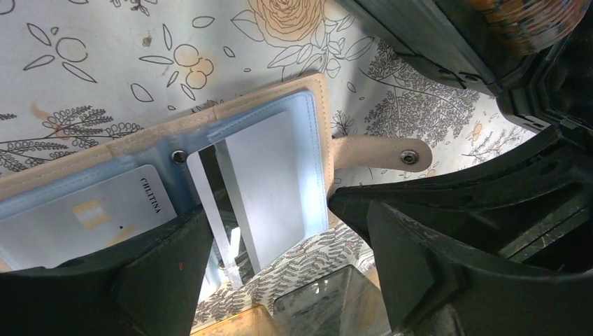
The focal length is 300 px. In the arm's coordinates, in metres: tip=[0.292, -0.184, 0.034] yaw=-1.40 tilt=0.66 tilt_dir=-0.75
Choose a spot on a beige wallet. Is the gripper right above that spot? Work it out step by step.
Beige wallet: at (322, 141)
Going straight down, the gripper lands at: (281, 197)
Offset right in the picture ≈ 0.028 m
Offset up in the picture ≈ 0.025 m
Picture right, in the arm's axes = (cos(yaw), sin(yaw)) = (cos(-1.40), sin(-1.40)) = (0.170, -0.985)
Picture up, in the arm's axes = (-sin(yaw), cos(yaw)) = (0.985, 0.170)
Move = offset right × picture right + offset up × picture up = 0.028 × (0.170, -0.985) + 0.025 × (0.985, 0.170) = (0.029, -0.023) m
New position = tip + move = (0.292, -0.184) + (0.029, -0.023) = (0.321, -0.207) m
Distance to move = √(0.029² + (-0.023)²) = 0.037 m
Lined up (within 0.02 m)? 0.037 ≥ 0.02, so no
